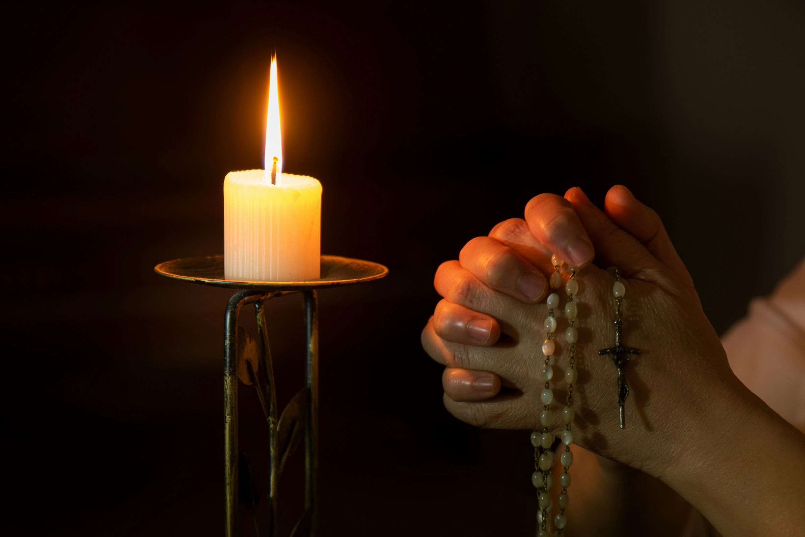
The estimated depth of the white candle at (270, 215) from the camera is 15.0 inches.
Measured from the camera, the spot at pixel (51, 386) is 20.6 inches away.
From the lens, the spot at pixel (708, 407) is about 17.0 inches away.
The camera is separated from the spot at pixel (138, 438) by 22.0 inches.
As the crow flies, the white candle at (270, 215) to the spot at pixel (51, 386) is 8.5 inches.
Relative to the camera, the spot at pixel (70, 366) sits at a depth of 20.9 inches.
